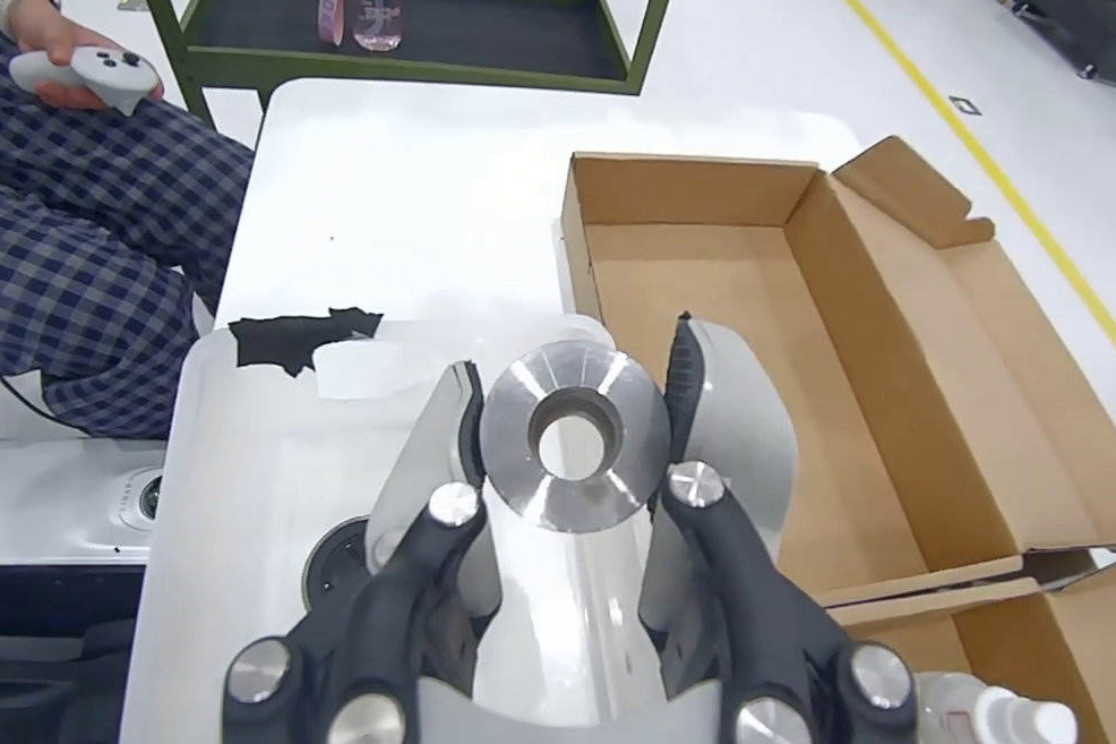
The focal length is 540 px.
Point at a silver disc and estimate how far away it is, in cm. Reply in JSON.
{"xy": [590, 381], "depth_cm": 11.3}
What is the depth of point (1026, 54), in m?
2.713
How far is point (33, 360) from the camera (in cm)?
44.2
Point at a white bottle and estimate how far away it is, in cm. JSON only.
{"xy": [971, 725], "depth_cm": 19.4}
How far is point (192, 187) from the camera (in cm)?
53.3
